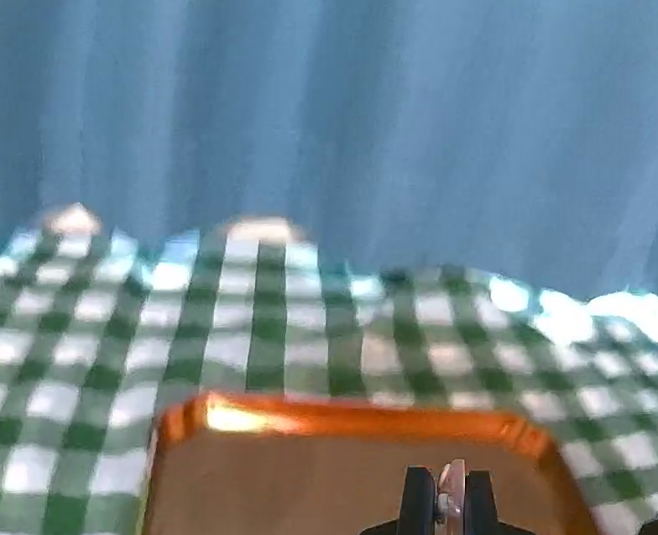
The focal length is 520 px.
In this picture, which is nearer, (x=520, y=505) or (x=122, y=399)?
(x=520, y=505)

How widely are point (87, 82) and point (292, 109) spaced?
0.643ft

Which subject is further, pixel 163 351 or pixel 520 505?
pixel 163 351

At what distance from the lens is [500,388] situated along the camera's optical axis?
0.37 m

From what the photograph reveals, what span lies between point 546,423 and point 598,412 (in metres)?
0.06

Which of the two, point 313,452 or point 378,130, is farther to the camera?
point 378,130

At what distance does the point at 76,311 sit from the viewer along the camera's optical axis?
1.255ft

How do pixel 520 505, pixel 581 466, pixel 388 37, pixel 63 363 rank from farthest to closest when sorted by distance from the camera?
pixel 388 37 > pixel 63 363 > pixel 581 466 > pixel 520 505

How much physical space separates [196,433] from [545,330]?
1.059 feet

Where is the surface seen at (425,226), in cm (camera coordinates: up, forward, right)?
(3.7, 45.1, 8.5)

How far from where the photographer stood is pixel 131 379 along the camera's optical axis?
1.068ft

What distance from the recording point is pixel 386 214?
44.1cm

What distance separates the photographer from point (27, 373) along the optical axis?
31.1cm

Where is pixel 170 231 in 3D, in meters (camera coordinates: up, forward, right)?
(0.036, 0.465, -0.148)

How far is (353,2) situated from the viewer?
0.40 metres

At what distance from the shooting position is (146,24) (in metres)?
0.37

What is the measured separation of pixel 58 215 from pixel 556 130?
48.8 cm

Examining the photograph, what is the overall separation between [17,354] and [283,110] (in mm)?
302

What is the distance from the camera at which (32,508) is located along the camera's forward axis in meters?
0.22

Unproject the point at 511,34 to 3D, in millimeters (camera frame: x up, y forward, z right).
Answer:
(195, 372, 136)

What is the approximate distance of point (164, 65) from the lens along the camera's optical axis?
385mm

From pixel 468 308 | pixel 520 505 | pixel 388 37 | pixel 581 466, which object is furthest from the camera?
pixel 468 308

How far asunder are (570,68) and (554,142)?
6.9 centimetres
